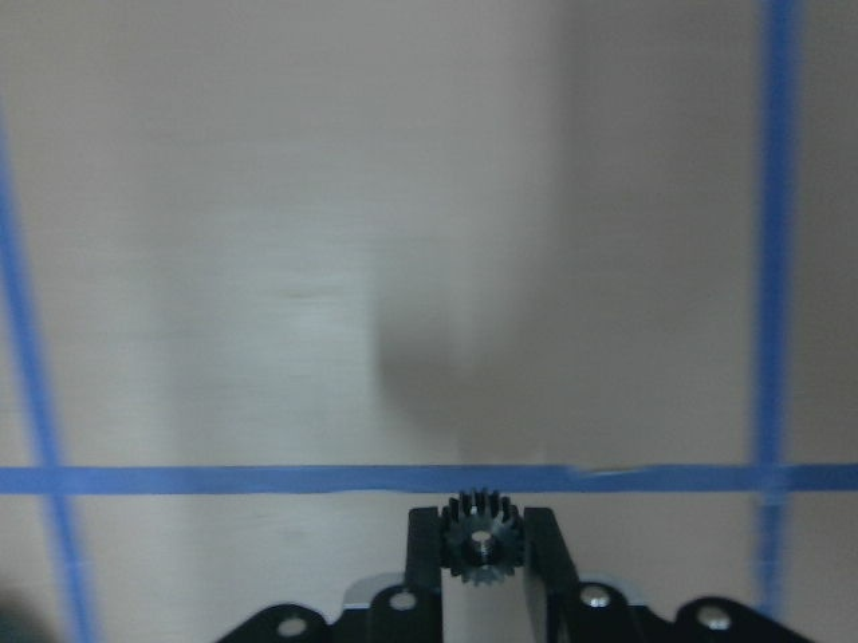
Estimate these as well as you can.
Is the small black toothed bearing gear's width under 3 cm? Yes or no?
Yes
